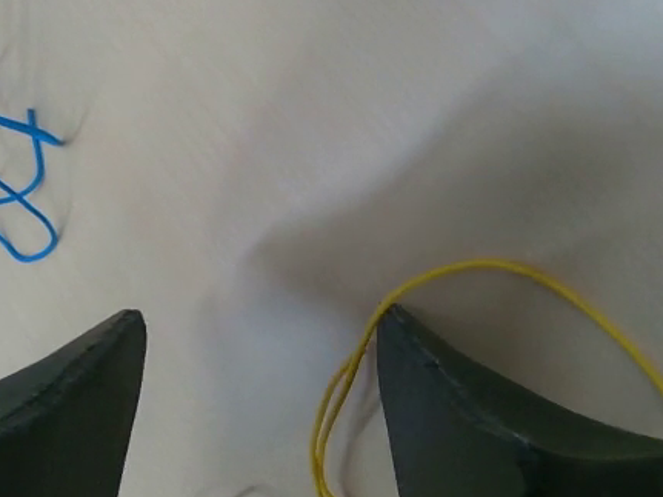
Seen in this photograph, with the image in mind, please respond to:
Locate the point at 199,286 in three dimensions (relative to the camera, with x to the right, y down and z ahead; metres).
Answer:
(-0.040, 0.011, 0.179)

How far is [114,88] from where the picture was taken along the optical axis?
7.03 inches

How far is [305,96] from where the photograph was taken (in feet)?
0.50

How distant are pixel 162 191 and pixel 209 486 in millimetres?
96

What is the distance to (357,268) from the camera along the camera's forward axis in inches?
6.09

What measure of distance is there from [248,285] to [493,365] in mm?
68

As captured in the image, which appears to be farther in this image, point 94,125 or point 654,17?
point 94,125

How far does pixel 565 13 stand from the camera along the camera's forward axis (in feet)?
0.40

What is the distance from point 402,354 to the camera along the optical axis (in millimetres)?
128

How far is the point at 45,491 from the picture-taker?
86mm

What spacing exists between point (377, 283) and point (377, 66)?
5.2cm

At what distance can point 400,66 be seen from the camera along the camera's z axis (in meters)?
0.14

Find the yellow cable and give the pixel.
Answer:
(486, 265)

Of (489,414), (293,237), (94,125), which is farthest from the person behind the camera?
(94,125)

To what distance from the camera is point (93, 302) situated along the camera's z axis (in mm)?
202

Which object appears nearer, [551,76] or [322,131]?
[551,76]

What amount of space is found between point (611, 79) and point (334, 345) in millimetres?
89

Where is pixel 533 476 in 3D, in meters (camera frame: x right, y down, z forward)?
(0.020, 0.023, 0.063)
